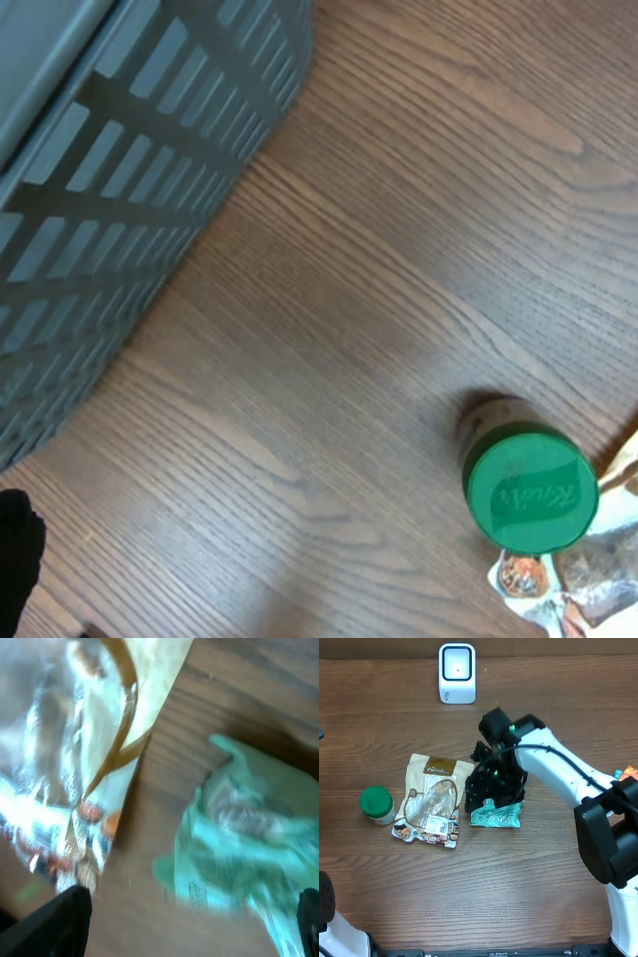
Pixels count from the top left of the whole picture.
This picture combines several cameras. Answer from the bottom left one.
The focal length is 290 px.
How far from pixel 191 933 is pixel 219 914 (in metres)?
0.036

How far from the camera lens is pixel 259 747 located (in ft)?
0.342

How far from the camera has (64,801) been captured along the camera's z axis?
0.475ft

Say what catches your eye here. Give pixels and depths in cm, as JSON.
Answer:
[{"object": "green packet", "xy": [273, 851], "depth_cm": 10.0}]

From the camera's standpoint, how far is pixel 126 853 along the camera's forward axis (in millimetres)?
186

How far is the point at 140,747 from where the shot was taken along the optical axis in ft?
0.437

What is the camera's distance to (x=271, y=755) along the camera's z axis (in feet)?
0.338

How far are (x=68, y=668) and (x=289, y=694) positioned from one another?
0.261 feet

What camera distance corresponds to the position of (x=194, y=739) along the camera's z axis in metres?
0.118

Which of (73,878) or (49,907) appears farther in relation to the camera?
(73,878)

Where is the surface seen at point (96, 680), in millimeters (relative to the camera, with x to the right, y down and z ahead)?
(-23, -44, 110)

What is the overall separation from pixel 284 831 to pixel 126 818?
3.80 inches

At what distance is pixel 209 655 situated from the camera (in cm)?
9.9

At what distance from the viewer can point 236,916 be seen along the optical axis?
159 millimetres

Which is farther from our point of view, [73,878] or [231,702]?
[73,878]

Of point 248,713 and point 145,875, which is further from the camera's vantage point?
point 145,875

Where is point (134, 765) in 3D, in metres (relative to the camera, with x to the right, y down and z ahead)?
(-0.011, -0.015, 0.137)
